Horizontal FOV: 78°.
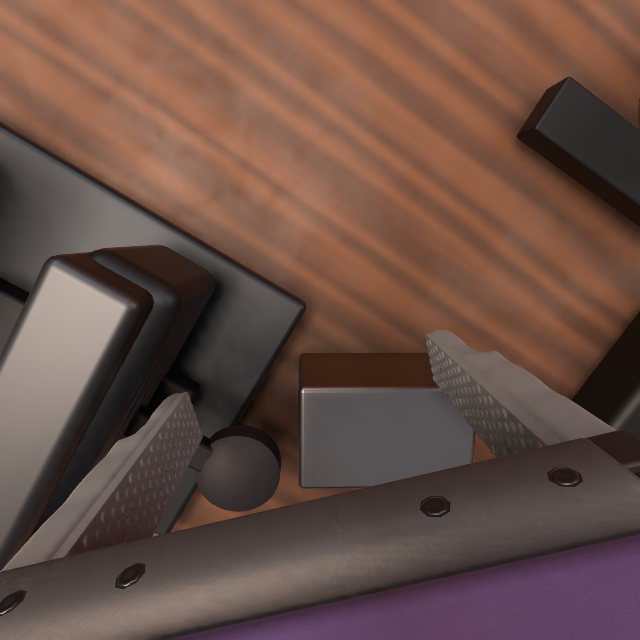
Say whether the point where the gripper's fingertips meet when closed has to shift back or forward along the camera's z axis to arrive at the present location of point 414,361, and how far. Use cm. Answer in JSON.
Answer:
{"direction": "forward", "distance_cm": 4.8}

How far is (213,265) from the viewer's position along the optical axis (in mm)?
221

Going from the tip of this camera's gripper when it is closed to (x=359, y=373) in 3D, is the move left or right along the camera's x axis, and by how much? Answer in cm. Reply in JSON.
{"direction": "right", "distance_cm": 2.5}

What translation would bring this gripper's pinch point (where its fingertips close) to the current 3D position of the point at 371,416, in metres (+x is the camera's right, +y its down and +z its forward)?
(0.029, 0.017, 0.011)

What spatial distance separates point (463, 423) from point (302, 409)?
0.264ft

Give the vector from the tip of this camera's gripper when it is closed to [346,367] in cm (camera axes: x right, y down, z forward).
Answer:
(1.9, -0.4, 3.6)

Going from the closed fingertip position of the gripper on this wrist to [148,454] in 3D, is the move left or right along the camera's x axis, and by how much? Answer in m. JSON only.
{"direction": "left", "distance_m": 0.055}

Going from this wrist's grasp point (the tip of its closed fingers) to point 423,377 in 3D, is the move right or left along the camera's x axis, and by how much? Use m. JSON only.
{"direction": "right", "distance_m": 0.057}

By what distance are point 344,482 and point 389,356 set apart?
78 millimetres

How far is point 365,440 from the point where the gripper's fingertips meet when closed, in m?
0.042

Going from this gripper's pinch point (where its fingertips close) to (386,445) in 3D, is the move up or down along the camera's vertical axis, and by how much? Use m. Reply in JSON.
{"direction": "down", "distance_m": 0.032}

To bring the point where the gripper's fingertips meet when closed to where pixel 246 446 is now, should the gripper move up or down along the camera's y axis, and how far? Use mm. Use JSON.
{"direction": "down", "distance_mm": 33}

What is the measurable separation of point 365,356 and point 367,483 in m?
0.072

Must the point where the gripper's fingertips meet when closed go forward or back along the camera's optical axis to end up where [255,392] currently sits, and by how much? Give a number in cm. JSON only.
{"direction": "forward", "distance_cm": 5.8}

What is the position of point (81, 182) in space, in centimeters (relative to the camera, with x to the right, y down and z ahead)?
(-12.6, -7.3, 20.9)

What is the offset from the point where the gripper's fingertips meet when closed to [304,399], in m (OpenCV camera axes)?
(-0.004, 0.008, 0.008)

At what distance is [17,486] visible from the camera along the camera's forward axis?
145 mm

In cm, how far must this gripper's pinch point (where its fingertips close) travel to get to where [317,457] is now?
4.1

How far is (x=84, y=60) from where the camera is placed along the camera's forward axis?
0.210 m

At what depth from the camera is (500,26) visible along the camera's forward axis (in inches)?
8.46
